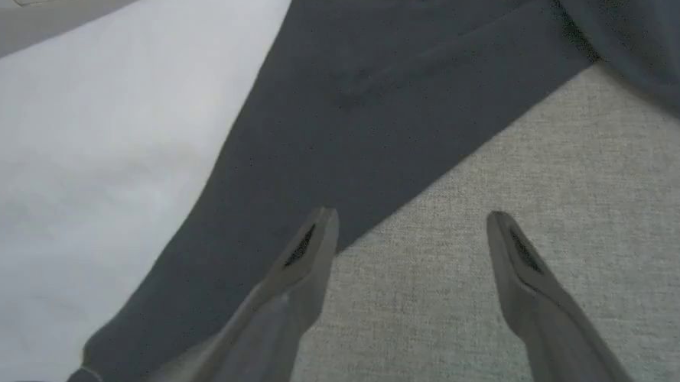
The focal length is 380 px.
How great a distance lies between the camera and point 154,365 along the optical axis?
15.3 cm

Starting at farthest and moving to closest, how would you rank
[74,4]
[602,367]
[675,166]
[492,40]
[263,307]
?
1. [74,4]
2. [492,40]
3. [675,166]
4. [263,307]
5. [602,367]

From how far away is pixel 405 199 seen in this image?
6.02 inches

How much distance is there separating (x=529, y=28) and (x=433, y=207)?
104 millimetres

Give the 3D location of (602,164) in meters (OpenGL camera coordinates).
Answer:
(0.101, 0.010, -0.133)

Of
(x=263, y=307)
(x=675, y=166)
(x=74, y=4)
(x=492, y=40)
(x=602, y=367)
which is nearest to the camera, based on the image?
(x=602, y=367)

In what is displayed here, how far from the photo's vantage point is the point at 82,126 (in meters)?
0.185

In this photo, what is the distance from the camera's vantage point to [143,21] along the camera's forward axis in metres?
0.191

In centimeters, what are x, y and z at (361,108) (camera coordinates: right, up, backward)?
(1.0, 4.0, -18.3)

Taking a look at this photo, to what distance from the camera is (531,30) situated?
16.9 centimetres

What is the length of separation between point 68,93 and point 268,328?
0.578 ft

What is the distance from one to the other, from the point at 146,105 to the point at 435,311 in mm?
156

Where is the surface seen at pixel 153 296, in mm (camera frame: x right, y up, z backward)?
(-75, -43, -166)

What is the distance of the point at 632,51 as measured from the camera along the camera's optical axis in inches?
5.78

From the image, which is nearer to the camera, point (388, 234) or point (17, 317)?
point (388, 234)

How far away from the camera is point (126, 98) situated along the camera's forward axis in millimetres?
186

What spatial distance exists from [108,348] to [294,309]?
4.70 inches

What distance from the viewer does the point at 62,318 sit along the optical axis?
0.171 meters

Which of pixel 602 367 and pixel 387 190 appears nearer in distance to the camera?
pixel 602 367

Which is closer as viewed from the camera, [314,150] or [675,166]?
[675,166]

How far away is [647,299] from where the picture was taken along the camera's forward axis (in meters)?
0.109

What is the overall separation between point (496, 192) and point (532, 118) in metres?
0.039
